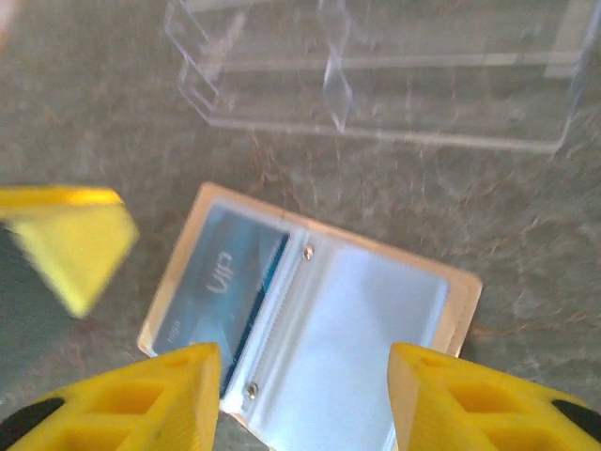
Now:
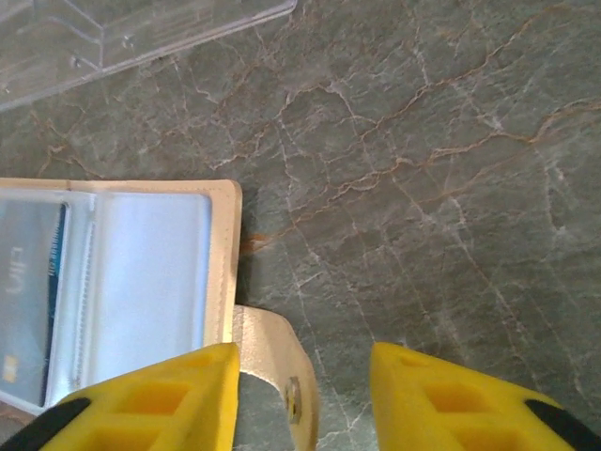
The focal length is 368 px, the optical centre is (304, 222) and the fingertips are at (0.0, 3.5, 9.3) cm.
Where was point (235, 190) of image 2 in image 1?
[476, 285]
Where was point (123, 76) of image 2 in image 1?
[361, 142]
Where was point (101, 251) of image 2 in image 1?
[316, 287]
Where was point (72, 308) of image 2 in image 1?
[264, 324]
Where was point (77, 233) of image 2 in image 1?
[289, 261]
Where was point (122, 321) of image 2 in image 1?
[320, 355]
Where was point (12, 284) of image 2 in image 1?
[215, 284]
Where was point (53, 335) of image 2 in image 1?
[246, 342]
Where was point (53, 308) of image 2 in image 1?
[252, 319]
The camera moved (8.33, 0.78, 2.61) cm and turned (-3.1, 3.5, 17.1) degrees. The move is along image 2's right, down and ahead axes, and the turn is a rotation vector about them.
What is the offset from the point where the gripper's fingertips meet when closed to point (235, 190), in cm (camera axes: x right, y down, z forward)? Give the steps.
Match in image 1: (476, 285)
Lens distortion: small
Corrected for the turn = (476, 285) rotated by (3.1, -3.5, -17.1) degrees = (457, 215)
Parallax in x = 457 - 235 = 222 px
Pixels from centre = 457 - 304 = 153 px
Depth = (focal length · move right - pixels from centre · move ahead) / parallax = (368 · 8.33 - 153 · 2.61) / 222 = (3065.44 - 399.33) / 222 = 2666.11 / 222 = 12.0 cm
Right of the camera = (x - centre x) · depth / focal length = (235 - 304) · 12.0 / 368 = -2.2 cm
Down from the camera = (y - centre y) · depth / focal length = (190 - 222) · 12.0 / 368 = -1.0 cm
Offset = (right, down, depth) - fingertips = (-2.2, -1.0, 12.0) - (0.0, 3.5, 9.3) = (-2.2, -4.5, 2.7) cm
Is that point where the fingertips would close? no
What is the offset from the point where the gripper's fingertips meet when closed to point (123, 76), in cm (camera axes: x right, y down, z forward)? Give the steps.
Match in image 1: (361, 142)
Lens distortion: small
Corrected for the turn = (361, 142) rotated by (3.1, -3.5, -17.1) degrees = (310, 112)
Parallax in x = 310 - 123 = 187 px
Pixels from centre = 310 - 304 = 6 px
Depth = (focal length · move right - pixels from centre · move ahead) / parallax = (368 · 8.33 - 6 · 2.61) / 187 = (3065.44 - 15.66) / 187 = 3049.78 / 187 = 16.3 cm
Right of the camera = (x - centre x) · depth / focal length = (123 - 304) · 16.3 / 368 = -8.0 cm
Down from the camera = (y - centre y) · depth / focal length = (76 - 222) · 16.3 / 368 = -6.5 cm
Offset = (right, down, depth) - fingertips = (-8.0, -6.5, 16.3) - (0.0, 3.5, 9.3) = (-8.0, -10.0, 7.0) cm
Is that point where the fingertips would close? no
